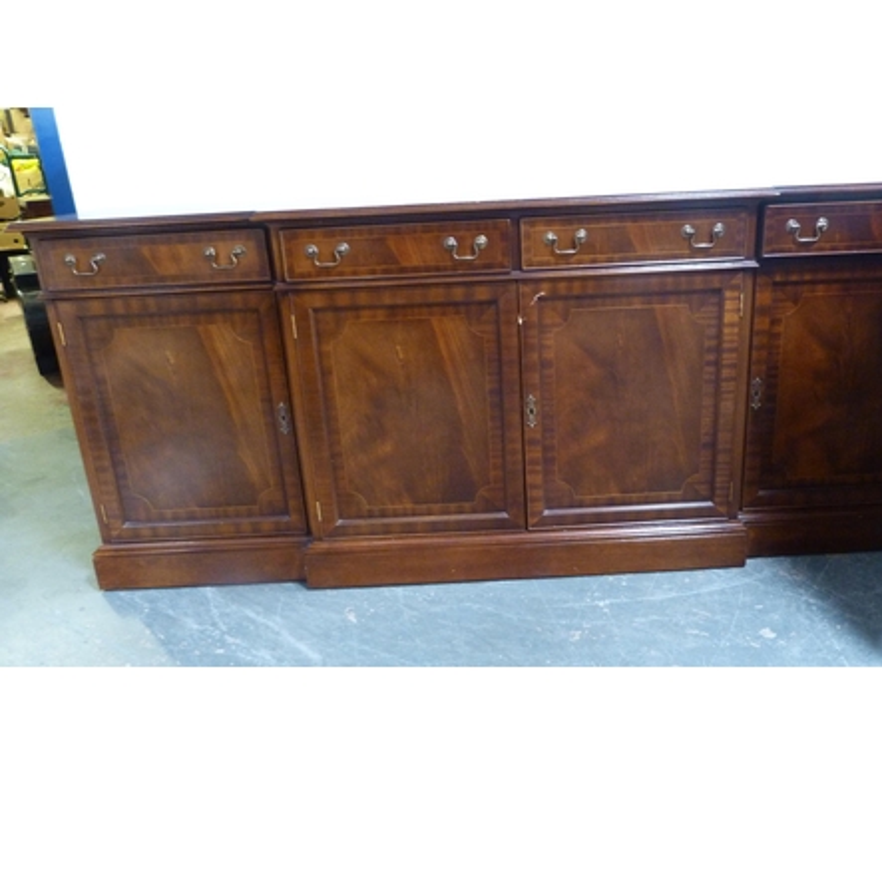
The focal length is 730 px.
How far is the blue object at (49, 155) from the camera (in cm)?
266.8
